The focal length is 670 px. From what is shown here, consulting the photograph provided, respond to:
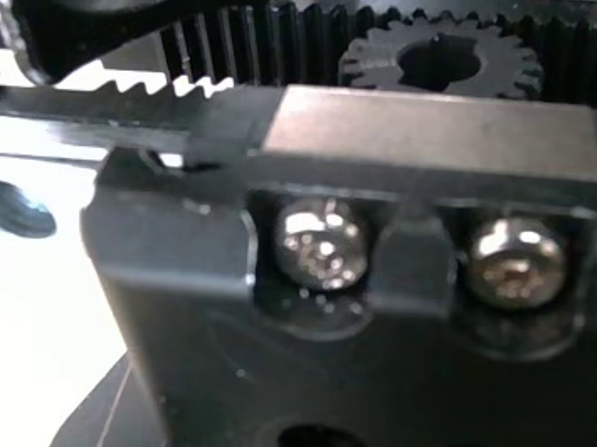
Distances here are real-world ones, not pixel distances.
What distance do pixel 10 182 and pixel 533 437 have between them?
0.155 feet

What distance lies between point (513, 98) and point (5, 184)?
0.045 m

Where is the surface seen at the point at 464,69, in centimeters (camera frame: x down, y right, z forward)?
(-1.5, 1.6, 6.4)

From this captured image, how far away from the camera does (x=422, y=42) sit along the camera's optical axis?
0.062 metres

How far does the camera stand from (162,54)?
6.7cm

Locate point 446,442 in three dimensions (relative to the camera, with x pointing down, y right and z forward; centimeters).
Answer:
(1.7, 1.1, 5.0)

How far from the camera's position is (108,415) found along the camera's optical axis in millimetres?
69

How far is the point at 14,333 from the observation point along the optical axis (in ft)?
0.378

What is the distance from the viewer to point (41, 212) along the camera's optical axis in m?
0.063

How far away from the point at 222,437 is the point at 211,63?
0.120ft

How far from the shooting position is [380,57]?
6.1 centimetres

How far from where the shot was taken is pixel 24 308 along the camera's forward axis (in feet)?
0.392

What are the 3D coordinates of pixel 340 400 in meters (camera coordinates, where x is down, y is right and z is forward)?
(0.013, 0.003, 0.049)

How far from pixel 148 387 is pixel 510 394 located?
0.027 metres

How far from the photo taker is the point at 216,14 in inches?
2.58

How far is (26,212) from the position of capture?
6.3cm
